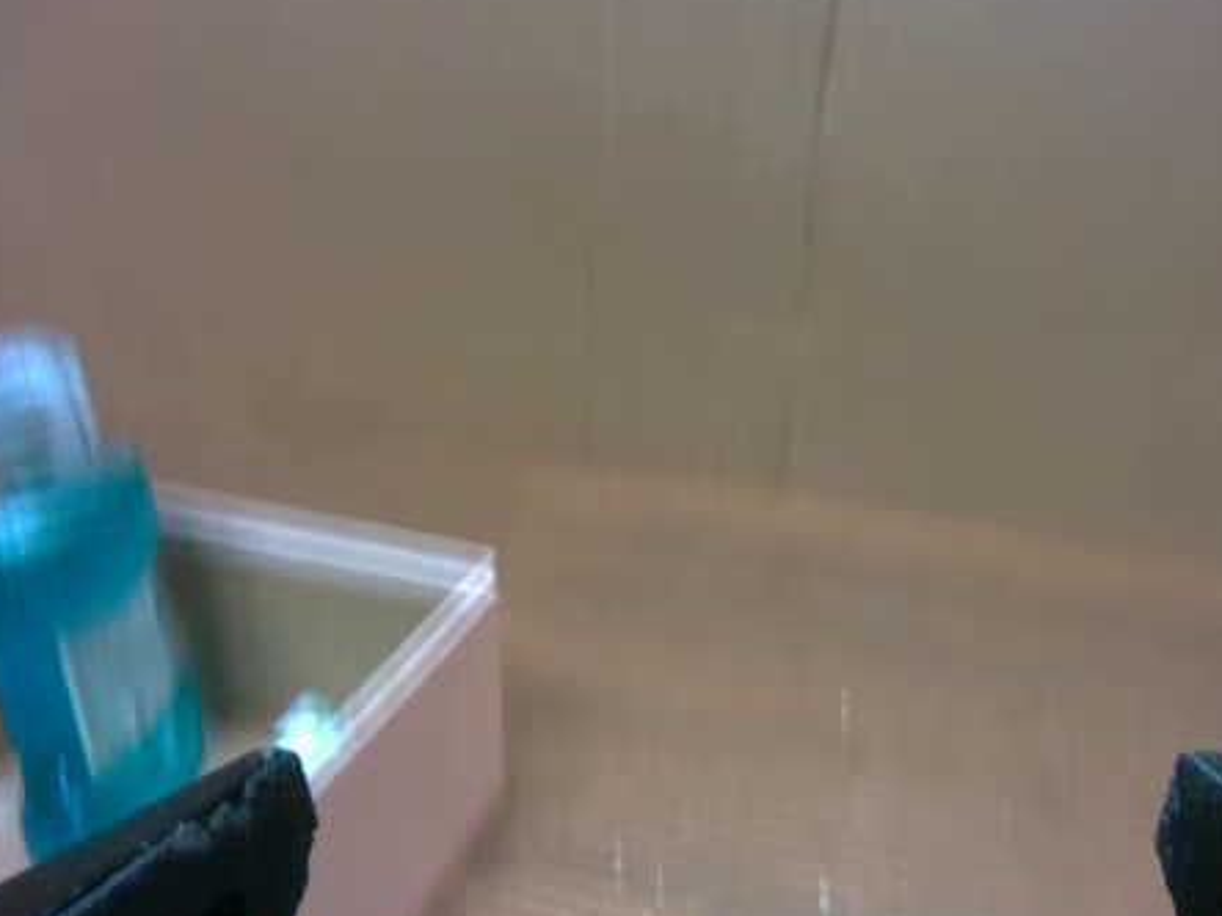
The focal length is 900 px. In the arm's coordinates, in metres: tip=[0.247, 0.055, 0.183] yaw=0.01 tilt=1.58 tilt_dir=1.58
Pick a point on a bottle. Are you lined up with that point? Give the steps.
Bottle: at (53, 533)
Going straight down, the gripper lands: below the picture
Error right in the picture ≈ -0.193 m
Error up in the picture ≈ 0.159 m
Picture right, in the arm's axes = (cos(yaw), sin(yaw)) = (cos(0.01), sin(0.01)) = (1.000, 0.010)
Picture up, in the arm's axes = (-sin(yaw), cos(yaw)) = (-0.010, 1.000)
Move = error right × picture right + error up × picture up = -0.193 × (1.000, 0.010) + 0.159 × (-0.010, 1.000) = (-0.195, 0.157) m
Target = tip + move = (0.247, 0.055) + (-0.195, 0.157) = (0.052, 0.212) m
Distance to move = √((-0.195)² + 0.157²) = 0.250 m
Lined up (within 0.02 m)? 0.250 ≥ 0.02, so no
